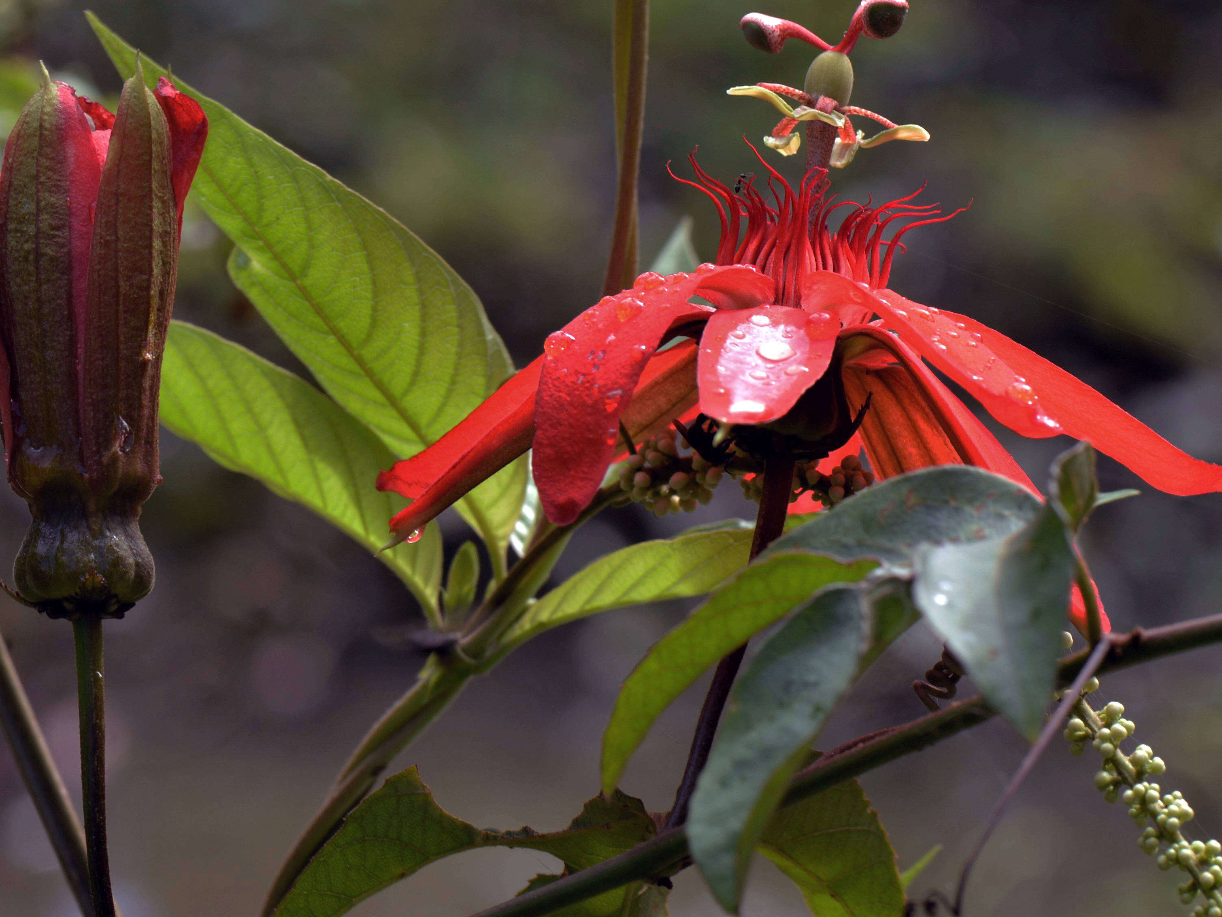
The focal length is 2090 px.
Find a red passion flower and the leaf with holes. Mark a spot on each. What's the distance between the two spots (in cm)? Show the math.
Red passion flower: pixel (783, 346), depth ≈ 18.6 cm
Leaf with holes: pixel (352, 297), depth ≈ 22.3 cm
Offset across the image ≈ 4.4 cm
Depth offset = 22.3 - 18.6 = 3.7 cm
Distance = sqrt(offset across the image^2 + depth offset^2) = sqrt(4.4^2 + 3.7^2) = 5.7 cm
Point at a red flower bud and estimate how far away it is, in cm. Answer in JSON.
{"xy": [77, 321], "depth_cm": 17.9}
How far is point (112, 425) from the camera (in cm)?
18.2
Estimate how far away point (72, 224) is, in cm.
17.8
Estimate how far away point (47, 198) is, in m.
0.177
